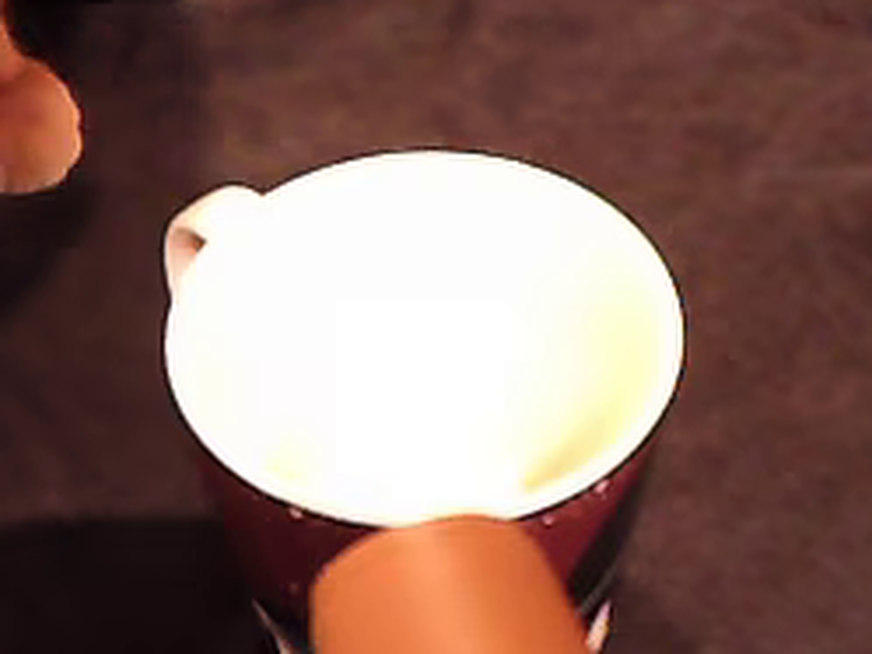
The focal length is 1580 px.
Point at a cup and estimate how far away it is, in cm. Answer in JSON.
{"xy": [421, 337], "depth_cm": 29.2}
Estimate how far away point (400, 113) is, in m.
0.40
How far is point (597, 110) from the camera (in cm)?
39.8
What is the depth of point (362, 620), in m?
0.13
